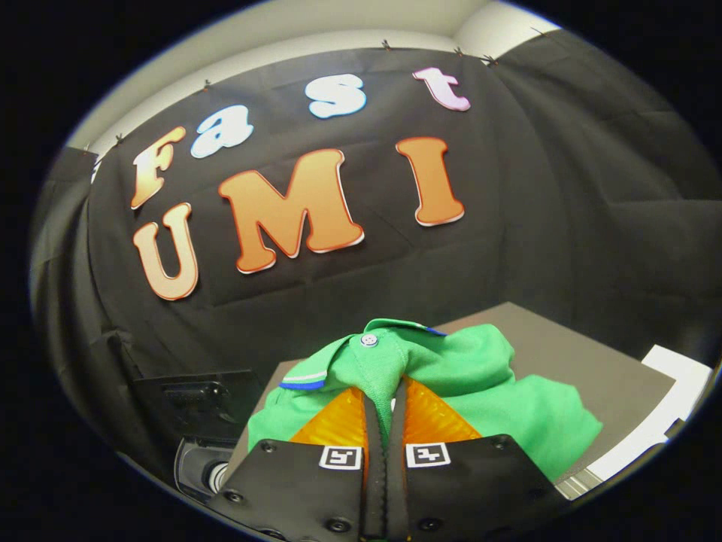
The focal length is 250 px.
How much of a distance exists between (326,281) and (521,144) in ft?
2.994

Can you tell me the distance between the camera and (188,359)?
68.3 cm

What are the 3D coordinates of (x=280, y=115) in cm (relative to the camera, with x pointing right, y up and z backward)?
(-28.8, 60.0, -64.0)

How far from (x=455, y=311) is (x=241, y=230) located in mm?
684

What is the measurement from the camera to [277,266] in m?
0.647

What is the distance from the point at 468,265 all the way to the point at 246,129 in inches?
35.38

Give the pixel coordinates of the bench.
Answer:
[574, 362]

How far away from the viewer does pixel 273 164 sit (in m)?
0.636

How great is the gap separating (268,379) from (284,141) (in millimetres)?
856

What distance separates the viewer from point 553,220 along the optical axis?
70.2 cm

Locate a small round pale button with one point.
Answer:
[369,340]

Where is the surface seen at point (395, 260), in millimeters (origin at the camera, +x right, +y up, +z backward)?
(96, 32, -672)

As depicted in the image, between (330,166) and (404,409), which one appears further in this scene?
(330,166)

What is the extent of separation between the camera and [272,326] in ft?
2.184

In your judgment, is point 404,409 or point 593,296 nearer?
point 404,409

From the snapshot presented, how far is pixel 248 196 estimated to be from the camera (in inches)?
24.80

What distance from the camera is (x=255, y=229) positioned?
2.078 ft

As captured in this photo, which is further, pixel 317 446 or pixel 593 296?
pixel 593 296

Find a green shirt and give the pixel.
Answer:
(469,376)

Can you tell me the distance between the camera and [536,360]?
0.206 m
